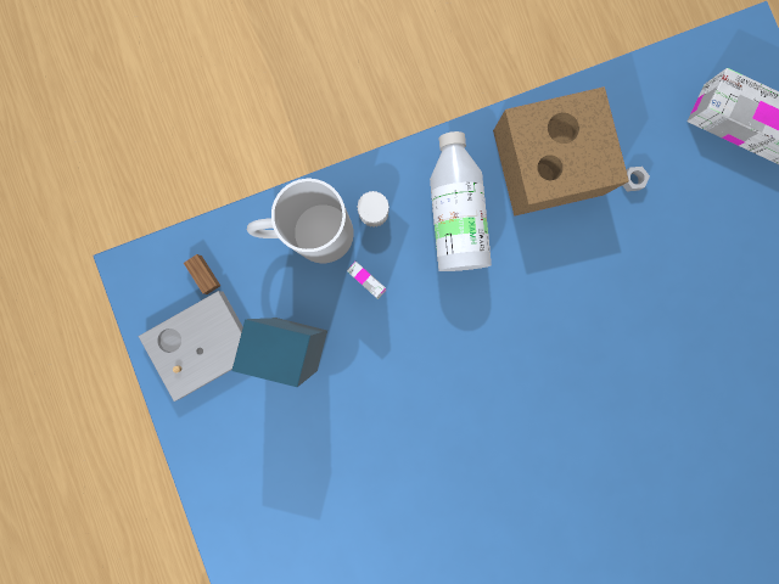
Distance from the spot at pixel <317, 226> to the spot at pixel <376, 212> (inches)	3.0
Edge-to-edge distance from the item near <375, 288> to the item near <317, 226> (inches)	0.9
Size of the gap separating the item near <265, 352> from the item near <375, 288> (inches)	2.7
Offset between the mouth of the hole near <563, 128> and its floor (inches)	0.7
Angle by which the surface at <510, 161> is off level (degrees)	90
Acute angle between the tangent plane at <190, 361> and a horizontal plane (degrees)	0
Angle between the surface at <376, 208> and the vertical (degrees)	90
